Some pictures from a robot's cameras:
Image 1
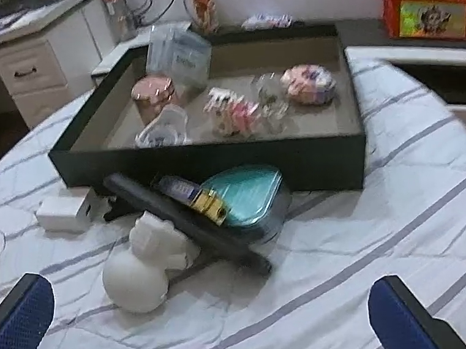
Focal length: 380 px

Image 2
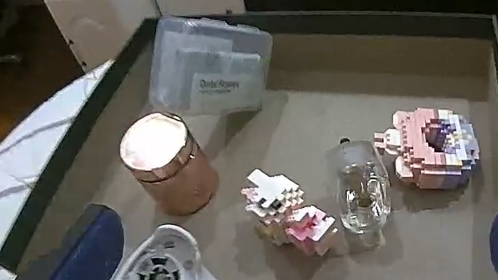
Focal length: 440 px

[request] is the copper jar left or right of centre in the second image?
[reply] Left.
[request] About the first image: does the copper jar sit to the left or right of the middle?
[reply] Left.
